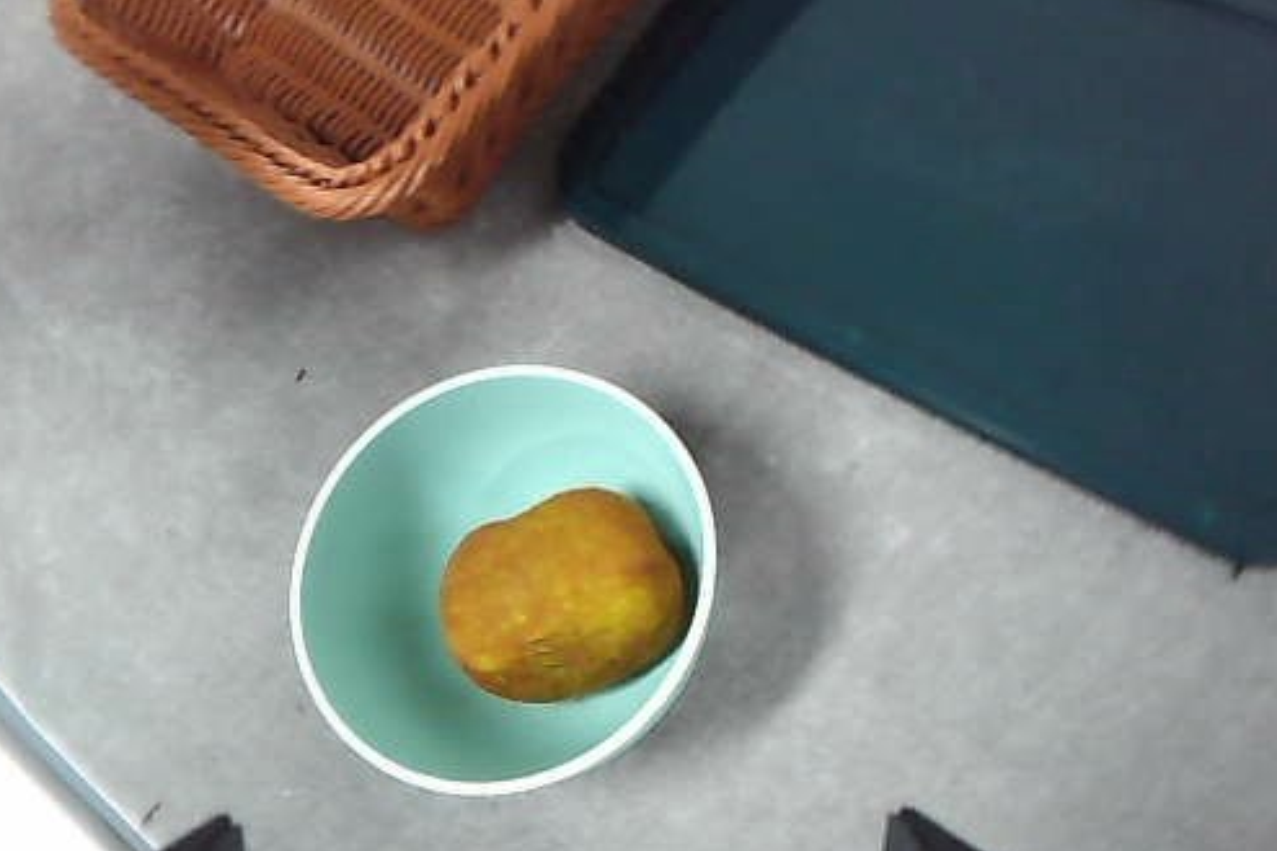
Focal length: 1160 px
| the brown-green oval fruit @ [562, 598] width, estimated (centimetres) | 6 |
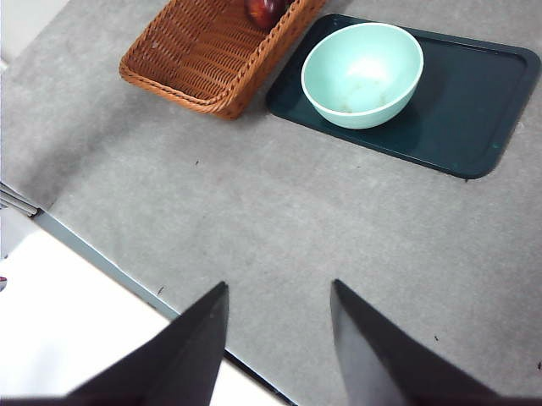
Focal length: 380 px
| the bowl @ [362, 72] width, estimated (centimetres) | 12 |
